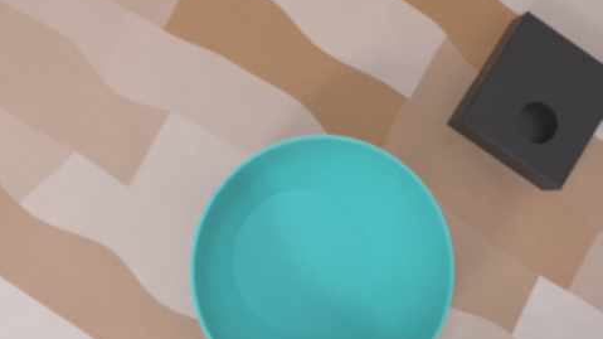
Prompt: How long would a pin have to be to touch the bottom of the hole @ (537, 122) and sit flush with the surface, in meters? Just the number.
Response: 0.010

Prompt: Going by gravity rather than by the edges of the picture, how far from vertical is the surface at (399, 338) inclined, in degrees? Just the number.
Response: 19

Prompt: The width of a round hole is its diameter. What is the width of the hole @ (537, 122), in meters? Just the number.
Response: 0.020

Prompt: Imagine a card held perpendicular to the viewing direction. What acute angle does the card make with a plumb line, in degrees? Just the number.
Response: 79

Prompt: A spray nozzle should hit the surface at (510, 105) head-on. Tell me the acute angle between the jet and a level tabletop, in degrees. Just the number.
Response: 90

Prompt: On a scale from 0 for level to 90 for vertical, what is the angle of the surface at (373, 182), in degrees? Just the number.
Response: 60

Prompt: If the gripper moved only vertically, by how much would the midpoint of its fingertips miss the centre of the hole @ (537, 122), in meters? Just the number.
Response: 0.167

